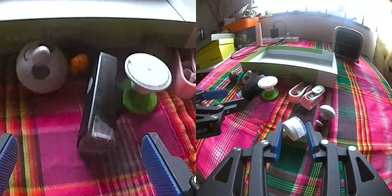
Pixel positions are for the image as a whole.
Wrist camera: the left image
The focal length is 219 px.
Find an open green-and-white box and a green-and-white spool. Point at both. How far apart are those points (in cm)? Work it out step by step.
Open green-and-white box: at (87, 30), depth ≈ 17.6 cm
Green-and-white spool: at (145, 80), depth ≈ 13.7 cm
Gap across the image ≈ 5.4 cm
Depth gap = 17.6 − 13.7 = 3.9 cm
Distance = √(gap across the image² + depth gap²) = √(5.4² + 3.9²) = 6.7 cm
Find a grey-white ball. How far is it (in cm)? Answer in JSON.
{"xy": [42, 67], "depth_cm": 15.3}
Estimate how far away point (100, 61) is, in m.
0.149
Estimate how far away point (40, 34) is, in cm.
17.1
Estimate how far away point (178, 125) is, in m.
0.152
